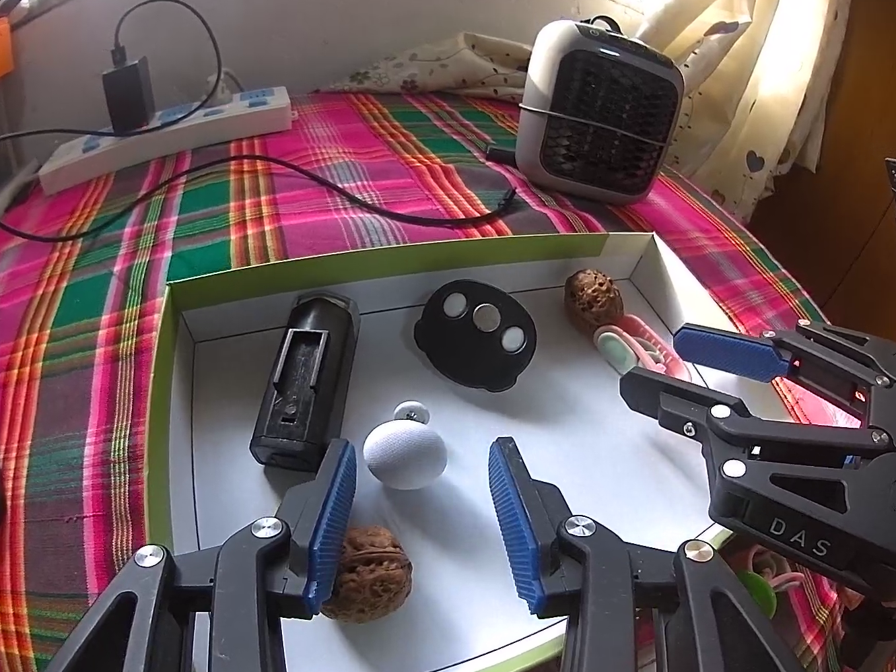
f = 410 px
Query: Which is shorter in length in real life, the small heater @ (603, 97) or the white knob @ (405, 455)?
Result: the white knob
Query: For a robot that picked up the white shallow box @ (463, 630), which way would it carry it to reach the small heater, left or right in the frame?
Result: right
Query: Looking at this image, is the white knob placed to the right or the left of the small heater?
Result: left
